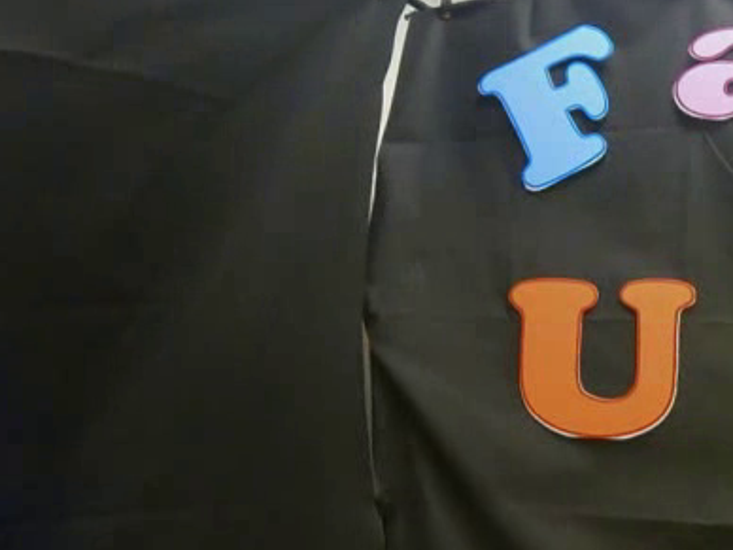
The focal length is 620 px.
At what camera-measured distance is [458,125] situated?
3.674ft

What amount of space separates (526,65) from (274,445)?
2.826 ft

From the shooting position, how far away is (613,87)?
0.962m

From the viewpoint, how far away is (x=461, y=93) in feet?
3.705

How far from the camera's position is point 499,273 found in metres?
1.018

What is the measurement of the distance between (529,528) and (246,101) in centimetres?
92.4

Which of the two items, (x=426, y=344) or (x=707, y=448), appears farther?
(x=426, y=344)

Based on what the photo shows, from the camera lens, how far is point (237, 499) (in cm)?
88.5

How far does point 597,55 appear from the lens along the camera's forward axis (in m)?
0.985

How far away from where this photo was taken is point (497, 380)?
0.979 metres

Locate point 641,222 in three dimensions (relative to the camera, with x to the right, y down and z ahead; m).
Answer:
(0.437, -0.104, 0.900)

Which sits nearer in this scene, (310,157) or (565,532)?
(565,532)

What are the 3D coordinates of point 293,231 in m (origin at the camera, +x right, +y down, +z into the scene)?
(-0.128, -0.081, 1.021)

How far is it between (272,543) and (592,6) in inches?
47.23

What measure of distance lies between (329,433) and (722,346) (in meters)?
0.671

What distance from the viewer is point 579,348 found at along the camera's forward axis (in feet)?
3.008

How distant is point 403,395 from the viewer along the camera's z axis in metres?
1.056

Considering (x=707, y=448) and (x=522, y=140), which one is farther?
(x=522, y=140)

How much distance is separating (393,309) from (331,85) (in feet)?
1.555

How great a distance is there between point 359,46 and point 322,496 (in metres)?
0.909

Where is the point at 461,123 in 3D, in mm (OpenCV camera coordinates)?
(160, -322, 1117)
